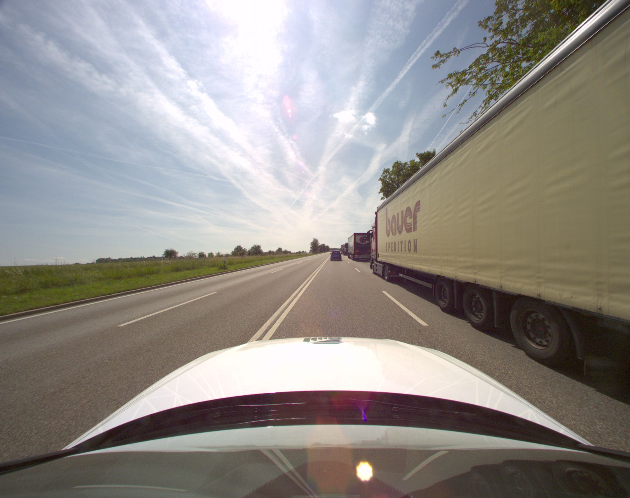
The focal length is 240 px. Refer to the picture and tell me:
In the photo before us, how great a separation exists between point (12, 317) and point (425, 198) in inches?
433

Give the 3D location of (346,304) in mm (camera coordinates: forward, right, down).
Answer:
(6633, 764, 1587)

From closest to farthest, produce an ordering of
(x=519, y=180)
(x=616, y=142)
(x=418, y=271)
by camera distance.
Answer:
(x=616, y=142)
(x=519, y=180)
(x=418, y=271)

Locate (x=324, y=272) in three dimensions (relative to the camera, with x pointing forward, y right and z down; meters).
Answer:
(16.95, 0.34, 1.75)

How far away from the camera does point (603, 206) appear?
2355 mm

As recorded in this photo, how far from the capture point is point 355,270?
59.3 feet

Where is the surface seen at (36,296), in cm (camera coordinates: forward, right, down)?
(747, -897, 154)

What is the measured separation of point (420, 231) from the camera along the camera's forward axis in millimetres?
7129

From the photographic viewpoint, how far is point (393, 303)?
6761 mm

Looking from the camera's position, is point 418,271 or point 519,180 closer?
point 519,180

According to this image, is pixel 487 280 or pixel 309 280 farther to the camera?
pixel 309 280

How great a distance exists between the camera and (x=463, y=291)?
4949 mm

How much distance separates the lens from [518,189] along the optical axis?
3413 millimetres

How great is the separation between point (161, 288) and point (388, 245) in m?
10.4

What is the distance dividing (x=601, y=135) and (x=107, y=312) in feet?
32.3

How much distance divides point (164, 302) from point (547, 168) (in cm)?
927

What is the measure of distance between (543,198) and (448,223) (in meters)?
2.44

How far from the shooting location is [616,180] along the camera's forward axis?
224 centimetres

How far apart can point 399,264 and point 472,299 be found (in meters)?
4.48

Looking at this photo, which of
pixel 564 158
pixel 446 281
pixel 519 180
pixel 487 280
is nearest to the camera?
pixel 564 158

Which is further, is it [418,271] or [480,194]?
[418,271]

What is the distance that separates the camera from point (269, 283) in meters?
11.5

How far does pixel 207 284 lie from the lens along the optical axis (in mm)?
11650
